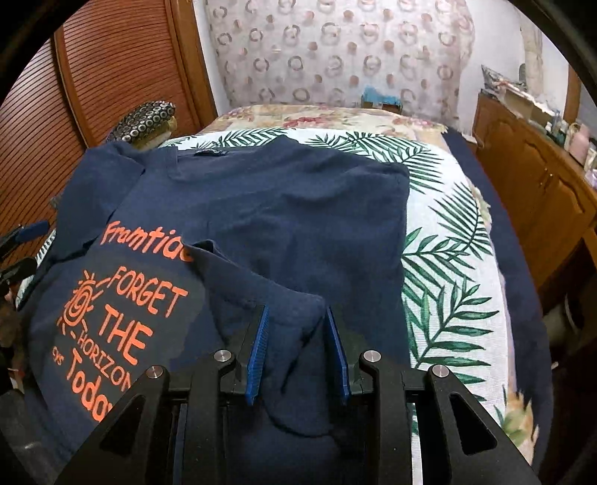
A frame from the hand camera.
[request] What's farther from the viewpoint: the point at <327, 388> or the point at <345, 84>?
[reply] point at <345, 84>
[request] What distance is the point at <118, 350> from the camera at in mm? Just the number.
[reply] 113
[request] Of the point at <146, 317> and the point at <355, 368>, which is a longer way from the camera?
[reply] point at <146, 317>
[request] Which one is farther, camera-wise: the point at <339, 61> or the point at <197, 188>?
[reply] point at <339, 61>
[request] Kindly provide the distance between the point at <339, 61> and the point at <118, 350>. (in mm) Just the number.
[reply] 2075
